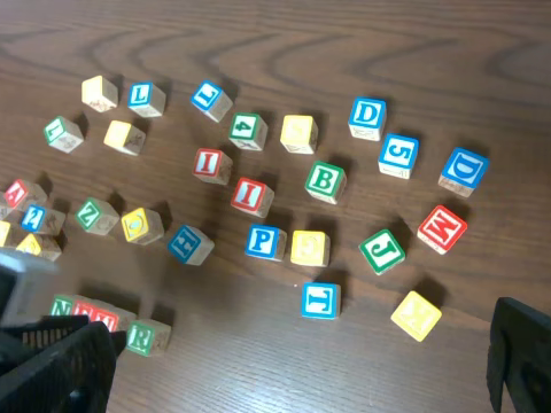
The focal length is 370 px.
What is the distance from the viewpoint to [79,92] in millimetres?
528

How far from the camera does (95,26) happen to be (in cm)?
55.0

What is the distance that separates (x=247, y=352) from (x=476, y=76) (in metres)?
0.36

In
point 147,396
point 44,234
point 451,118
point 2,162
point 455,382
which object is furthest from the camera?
point 2,162

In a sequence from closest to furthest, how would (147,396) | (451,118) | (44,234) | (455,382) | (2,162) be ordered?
(455,382), (451,118), (147,396), (44,234), (2,162)

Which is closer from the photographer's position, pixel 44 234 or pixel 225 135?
pixel 225 135

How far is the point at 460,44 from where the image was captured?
373 millimetres

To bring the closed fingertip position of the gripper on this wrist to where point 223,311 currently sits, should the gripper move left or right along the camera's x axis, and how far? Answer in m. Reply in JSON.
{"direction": "left", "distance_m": 0.057}

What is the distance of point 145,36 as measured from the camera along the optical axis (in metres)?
0.51

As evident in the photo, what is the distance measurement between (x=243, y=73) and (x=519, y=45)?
294mm

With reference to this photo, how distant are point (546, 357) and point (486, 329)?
10.99 inches

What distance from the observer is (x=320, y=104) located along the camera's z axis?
1.335ft

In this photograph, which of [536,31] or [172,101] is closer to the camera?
[536,31]

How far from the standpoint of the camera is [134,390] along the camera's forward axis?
399mm

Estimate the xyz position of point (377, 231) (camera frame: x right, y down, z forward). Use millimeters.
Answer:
(98, 24, 357)

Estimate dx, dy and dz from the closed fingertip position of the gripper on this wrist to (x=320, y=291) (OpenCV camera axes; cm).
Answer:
(3.7, 4.2, 23.6)

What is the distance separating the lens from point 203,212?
42.2 centimetres

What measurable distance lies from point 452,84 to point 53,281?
1.677ft

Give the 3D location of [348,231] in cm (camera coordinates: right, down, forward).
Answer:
(7.2, 2.4, 36.5)

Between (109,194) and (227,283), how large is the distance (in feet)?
0.65

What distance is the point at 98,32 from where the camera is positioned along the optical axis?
21.46 inches

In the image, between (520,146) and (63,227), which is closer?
(520,146)

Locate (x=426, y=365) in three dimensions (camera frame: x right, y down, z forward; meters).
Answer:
(0.131, 0.138, 0.317)

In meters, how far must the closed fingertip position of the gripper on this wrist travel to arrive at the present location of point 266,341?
0.29

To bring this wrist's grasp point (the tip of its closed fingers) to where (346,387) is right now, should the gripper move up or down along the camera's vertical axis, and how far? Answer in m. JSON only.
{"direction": "down", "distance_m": 0.129}

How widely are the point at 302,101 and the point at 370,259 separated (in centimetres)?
19.5

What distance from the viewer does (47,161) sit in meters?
0.52
